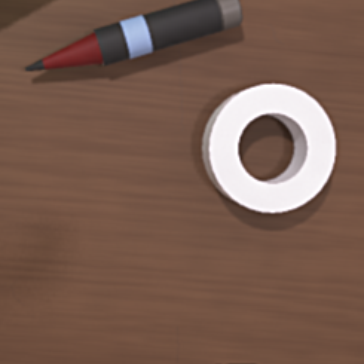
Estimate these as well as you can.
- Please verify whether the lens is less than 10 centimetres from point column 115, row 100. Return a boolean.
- false
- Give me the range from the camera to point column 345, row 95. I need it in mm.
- 311 millimetres
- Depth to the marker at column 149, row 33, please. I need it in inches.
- 11.0 inches
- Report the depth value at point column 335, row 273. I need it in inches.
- 12.5 inches
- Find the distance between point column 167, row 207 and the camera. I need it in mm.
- 303 millimetres
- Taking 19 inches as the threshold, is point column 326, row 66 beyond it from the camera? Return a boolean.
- false
